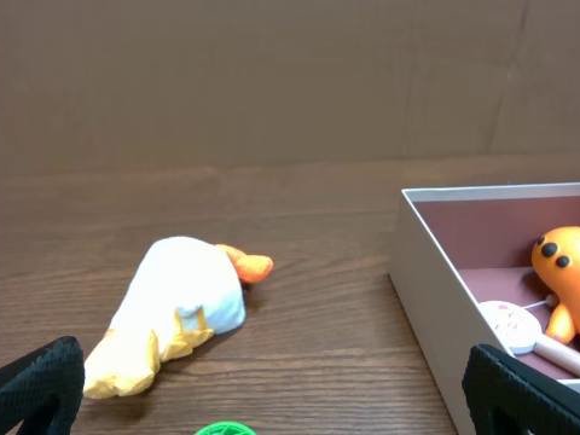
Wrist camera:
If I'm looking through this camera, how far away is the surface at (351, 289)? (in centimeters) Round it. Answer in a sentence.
Its depth is about 37 centimetres.
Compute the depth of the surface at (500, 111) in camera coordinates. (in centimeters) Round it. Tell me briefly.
61 centimetres.
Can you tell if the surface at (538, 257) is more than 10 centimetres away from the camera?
yes
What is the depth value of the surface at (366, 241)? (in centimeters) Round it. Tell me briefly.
About 43 centimetres from the camera.
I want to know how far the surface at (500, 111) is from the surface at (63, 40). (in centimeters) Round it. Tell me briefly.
Straight line: 63 centimetres.
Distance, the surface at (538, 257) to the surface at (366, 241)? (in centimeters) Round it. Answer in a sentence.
That's roughly 16 centimetres.
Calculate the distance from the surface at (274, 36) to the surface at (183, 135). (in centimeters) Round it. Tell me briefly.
Straight line: 19 centimetres.
